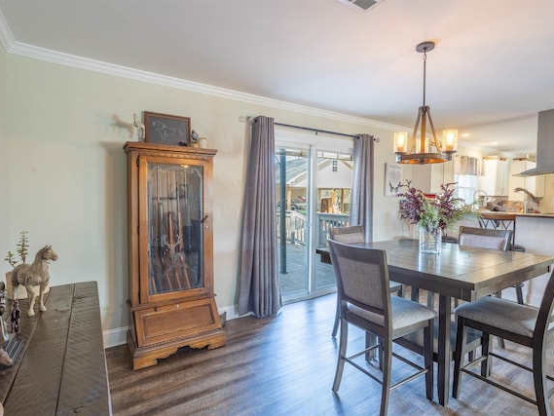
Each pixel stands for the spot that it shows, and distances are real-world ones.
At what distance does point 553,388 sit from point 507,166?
632 centimetres

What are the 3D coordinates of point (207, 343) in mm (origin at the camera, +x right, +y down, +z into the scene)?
(-598, 1177, 2667)

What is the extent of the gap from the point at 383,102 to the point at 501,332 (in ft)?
8.62

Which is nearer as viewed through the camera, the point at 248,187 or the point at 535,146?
the point at 248,187

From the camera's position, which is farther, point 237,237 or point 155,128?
point 237,237

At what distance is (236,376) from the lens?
229 cm

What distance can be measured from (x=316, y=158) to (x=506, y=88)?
2.12 meters

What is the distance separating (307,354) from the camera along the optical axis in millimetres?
2624

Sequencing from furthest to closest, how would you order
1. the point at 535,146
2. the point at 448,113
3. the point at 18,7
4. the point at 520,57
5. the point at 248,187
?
the point at 535,146 → the point at 448,113 → the point at 248,187 → the point at 520,57 → the point at 18,7

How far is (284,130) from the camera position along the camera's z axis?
3.62m

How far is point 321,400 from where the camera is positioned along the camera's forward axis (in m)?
2.02

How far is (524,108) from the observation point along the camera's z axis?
3640 millimetres

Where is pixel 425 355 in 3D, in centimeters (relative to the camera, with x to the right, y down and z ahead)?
(100, 98, 200)

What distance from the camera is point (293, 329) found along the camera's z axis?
3088mm

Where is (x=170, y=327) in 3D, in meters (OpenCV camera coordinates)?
(-0.89, 1.00, 2.58)

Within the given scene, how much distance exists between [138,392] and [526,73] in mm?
4010

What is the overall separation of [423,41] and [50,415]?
268 centimetres

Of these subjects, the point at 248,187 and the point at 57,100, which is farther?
the point at 248,187

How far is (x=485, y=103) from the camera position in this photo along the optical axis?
3480 mm

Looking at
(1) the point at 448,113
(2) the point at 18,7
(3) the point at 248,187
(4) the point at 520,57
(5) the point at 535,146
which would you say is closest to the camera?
(2) the point at 18,7

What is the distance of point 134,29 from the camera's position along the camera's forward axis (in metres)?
2.06

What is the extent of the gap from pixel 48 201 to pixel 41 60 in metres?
1.08

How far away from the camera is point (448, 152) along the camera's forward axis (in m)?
2.46
